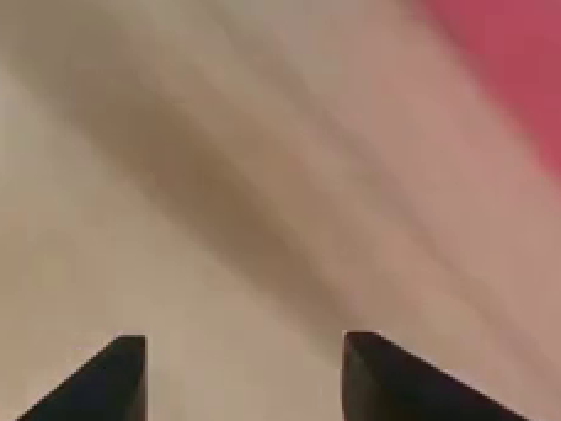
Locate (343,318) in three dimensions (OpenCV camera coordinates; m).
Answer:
(0.016, 0.029, 0.218)

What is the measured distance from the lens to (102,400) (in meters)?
0.08

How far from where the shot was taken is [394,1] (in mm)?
209

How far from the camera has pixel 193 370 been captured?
0.698 feet

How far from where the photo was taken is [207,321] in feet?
0.69

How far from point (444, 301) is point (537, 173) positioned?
4.2 centimetres

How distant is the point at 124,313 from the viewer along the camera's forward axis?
8.20 inches

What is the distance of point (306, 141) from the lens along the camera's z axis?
210 millimetres

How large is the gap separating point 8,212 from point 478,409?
149 millimetres

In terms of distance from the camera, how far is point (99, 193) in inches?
8.00

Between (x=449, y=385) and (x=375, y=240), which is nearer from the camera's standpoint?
(x=449, y=385)

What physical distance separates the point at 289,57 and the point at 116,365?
132 mm

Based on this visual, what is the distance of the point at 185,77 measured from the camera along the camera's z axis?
0.20 m

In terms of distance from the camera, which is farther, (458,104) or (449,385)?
(458,104)

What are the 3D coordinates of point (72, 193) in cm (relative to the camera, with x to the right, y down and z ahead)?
(-5.4, -0.5, 20.2)

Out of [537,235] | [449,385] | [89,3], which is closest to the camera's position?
[449,385]

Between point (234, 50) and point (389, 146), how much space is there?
4.8 centimetres

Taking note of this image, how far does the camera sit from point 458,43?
211 millimetres

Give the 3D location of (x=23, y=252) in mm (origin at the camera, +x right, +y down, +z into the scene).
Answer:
(-68, 11, 202)

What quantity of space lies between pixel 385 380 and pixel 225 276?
0.403 feet

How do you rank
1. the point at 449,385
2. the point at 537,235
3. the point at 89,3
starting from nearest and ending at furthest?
the point at 449,385 → the point at 89,3 → the point at 537,235

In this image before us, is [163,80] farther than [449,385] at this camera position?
Yes
